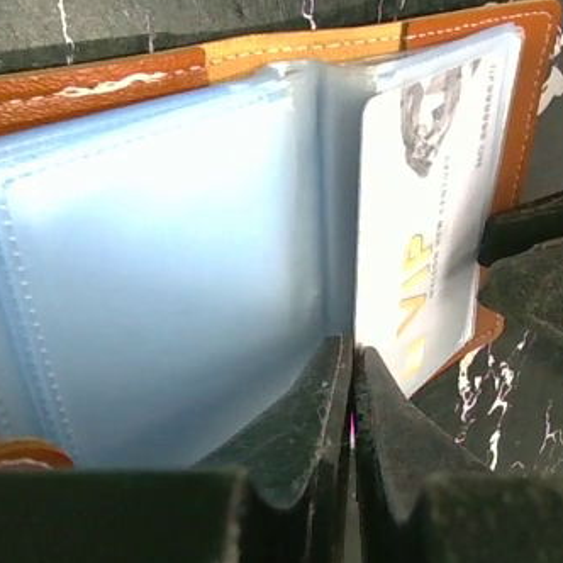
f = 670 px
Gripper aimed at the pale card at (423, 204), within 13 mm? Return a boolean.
False
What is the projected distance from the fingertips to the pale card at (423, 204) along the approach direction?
28 mm
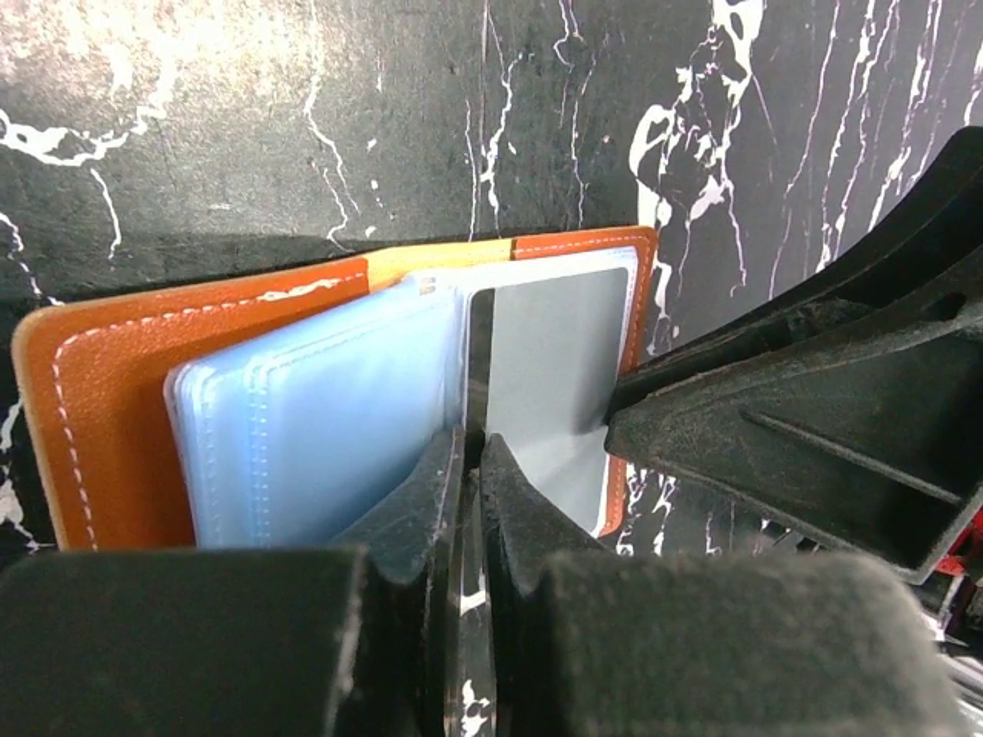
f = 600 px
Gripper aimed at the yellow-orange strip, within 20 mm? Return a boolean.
False
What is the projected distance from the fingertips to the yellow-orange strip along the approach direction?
22 mm
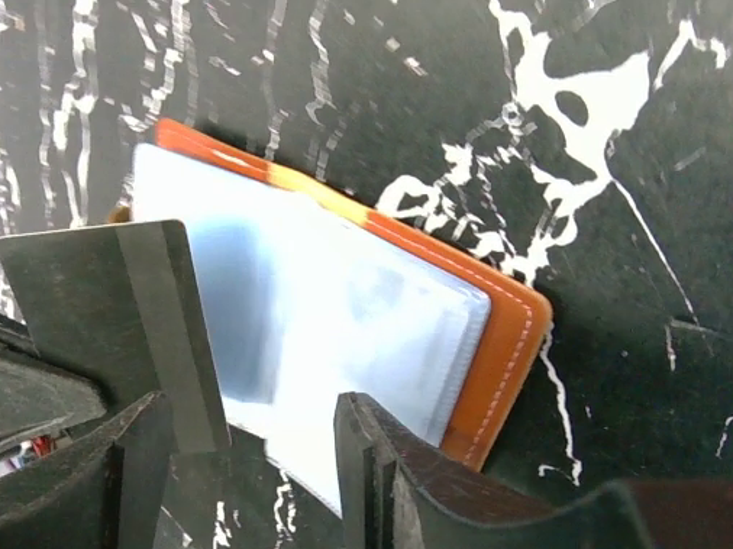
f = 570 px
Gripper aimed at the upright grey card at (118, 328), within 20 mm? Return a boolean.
False
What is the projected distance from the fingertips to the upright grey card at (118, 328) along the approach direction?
30 mm
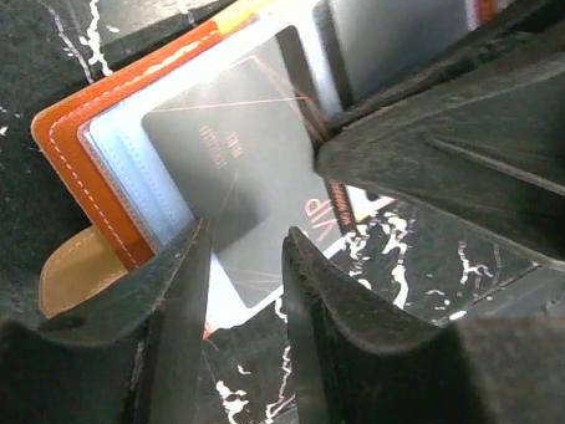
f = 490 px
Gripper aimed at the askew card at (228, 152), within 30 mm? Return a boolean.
True
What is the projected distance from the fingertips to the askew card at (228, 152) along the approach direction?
20 mm
